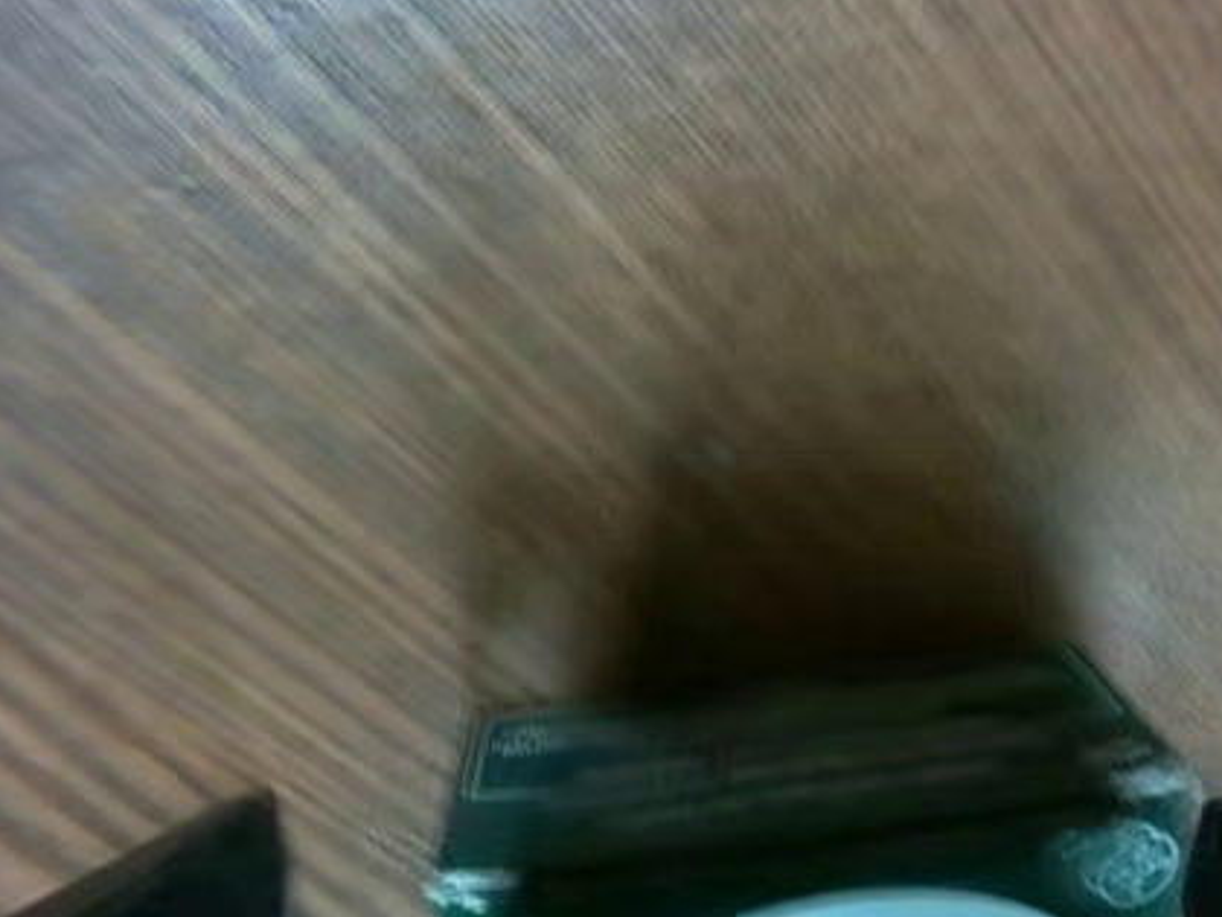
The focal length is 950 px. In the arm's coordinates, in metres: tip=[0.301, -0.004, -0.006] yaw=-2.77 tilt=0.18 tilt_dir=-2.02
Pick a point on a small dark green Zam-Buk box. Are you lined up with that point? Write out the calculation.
Small dark green Zam-Buk box: at (856, 860)
Going straight down, the gripper lands at: (730, 848)
Gap right in the image ≈ 0.007 m
Gap up in the image ≈ 0.013 m
Image right, in the arm's axes = (cos(yaw), sin(yaw)) = (cos(-2.77), sin(-2.77)) = (-0.932, -0.363)
Image up, in the arm's axes = (-sin(yaw), cos(yaw)) = (0.363, -0.932)
Move = gap right × image right + gap up × image up = 0.007 × (-0.932, -0.363) + 0.013 × (0.363, -0.932) = (-0.002, -0.015) m
Target = tip + move = (0.301, -0.004) + (-0.002, -0.015) = (0.299, -0.019) m
Distance to move = √((-0.002)² + (-0.015)²) = 0.015 m
Lined up (within 0.02 m)? 0.015 < 0.02, so yes
